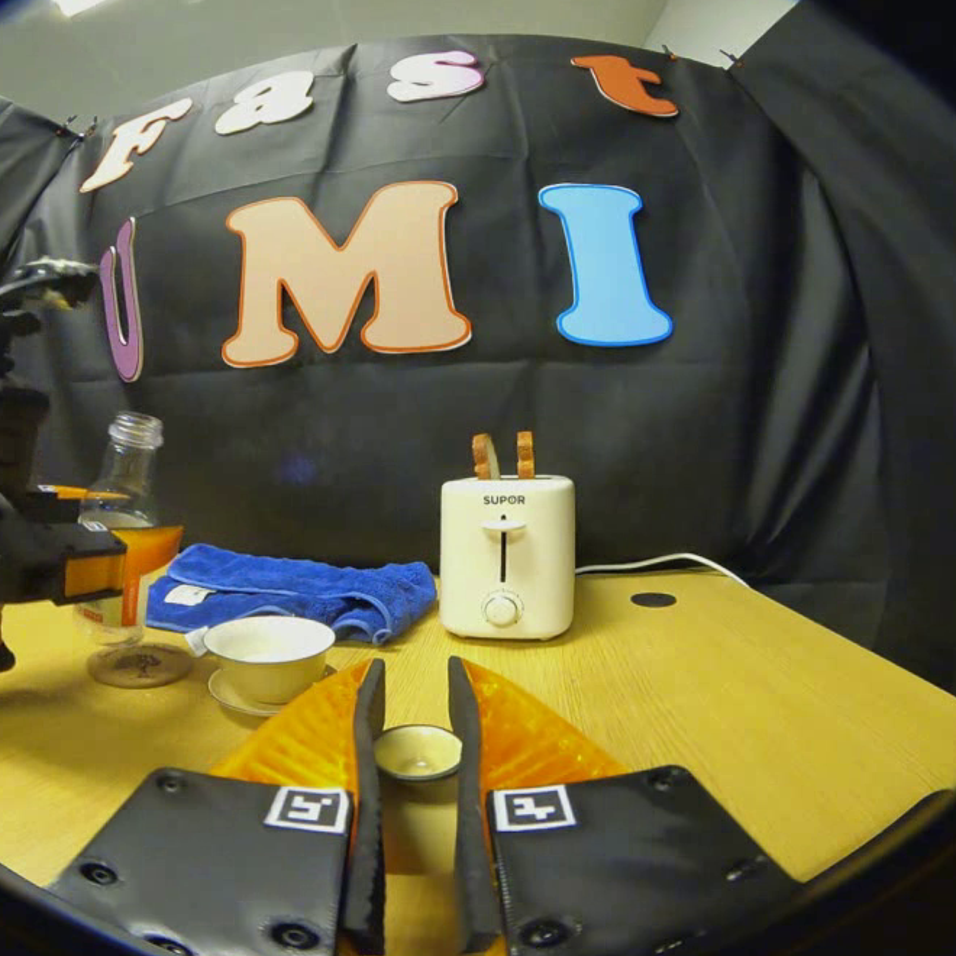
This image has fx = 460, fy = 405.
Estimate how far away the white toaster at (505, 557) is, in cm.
43.6
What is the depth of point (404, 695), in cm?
31.2
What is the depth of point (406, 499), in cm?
66.7
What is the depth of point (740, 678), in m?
0.264
